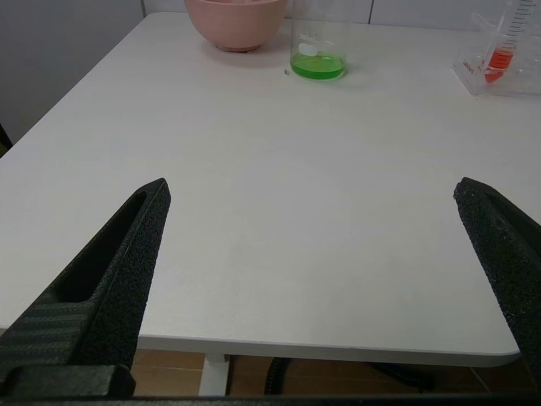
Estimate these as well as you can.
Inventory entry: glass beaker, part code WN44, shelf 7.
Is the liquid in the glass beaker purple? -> No, the liquid in the beaker is green.
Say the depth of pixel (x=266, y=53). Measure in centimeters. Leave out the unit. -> 52.0
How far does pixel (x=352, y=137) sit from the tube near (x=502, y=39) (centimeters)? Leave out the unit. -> 23.3
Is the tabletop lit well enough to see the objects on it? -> Yes, the tabletop is lit well enough that the objects on it are easy to see.
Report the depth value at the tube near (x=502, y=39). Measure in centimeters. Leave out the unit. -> 41.7
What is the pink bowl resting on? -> The pink bowl is resting on the white table.
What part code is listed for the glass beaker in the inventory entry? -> WN44
